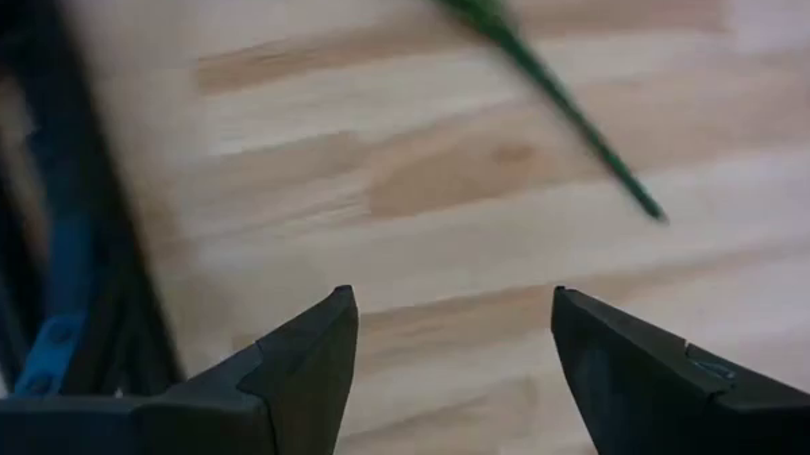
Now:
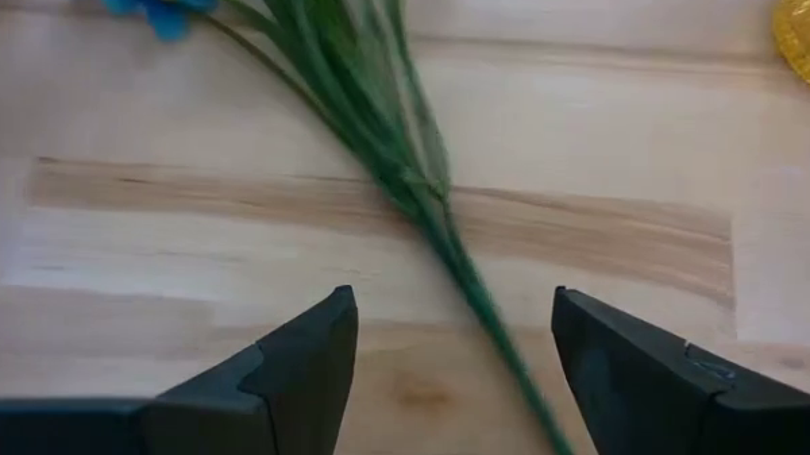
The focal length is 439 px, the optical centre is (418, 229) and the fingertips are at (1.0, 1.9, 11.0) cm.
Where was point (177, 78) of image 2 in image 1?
out of view
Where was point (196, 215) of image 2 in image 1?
[319, 71]
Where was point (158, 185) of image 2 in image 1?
[285, 56]
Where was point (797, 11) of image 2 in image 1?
out of view
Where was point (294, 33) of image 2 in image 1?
out of view
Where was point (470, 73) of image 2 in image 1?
out of view
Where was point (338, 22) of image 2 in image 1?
out of view
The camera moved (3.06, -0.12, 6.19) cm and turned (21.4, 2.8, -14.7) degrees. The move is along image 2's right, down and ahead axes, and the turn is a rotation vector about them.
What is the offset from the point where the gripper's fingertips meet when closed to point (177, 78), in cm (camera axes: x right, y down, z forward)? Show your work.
In image 1: out of view, so can't triangulate
Depth ≈ 15.5 cm
Right of the camera = (x - centre x) · depth / focal length = (177 - 418) · 15.5 / 439 = -8.5 cm
Down from the camera = (y - centre y) · depth / focal length = (78 - 229) · 15.5 / 439 = -5.3 cm
Offset = (right, down, depth) - fingertips = (-8.5, -5.3, 15.5) - (1.0, 1.9, 11.0) = (-9.5, -7.2, 4.5) cm
Between the fingers? no
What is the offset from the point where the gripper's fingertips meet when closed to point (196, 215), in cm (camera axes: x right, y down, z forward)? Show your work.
In image 1: (319, 71)
Lens distortion: small
With the camera's turn undone = (319, 71) rotated by (-21.4, -2.8, 14.7) degrees = (324, 218)
Parallax in x = 324 - 196 = 128 px
Pixels from centre = 324 - 418 = -94 px
Depth = (focal length · move right - pixels from centre · move ahead) / parallax = (439 · 3.06 - (-94) · 6.19) / 128 = (1343.34 - (-581.86)) / 128 = 1925.2 / 128 = 15.0 cm
Right of the camera = (x - centre x) · depth / focal length = (196 - 418) · 15.0 / 439 = -7.6 cm
Down from the camera = (y - centre y) · depth / focal length = (215 - 229) · 15.0 / 439 = -0.5 cm
Offset = (right, down, depth) - fingertips = (-7.6, -0.5, 15.0) - (1.0, 1.9, 11.0) = (-8.6, -2.4, 4.0) cm
Between the fingers? no
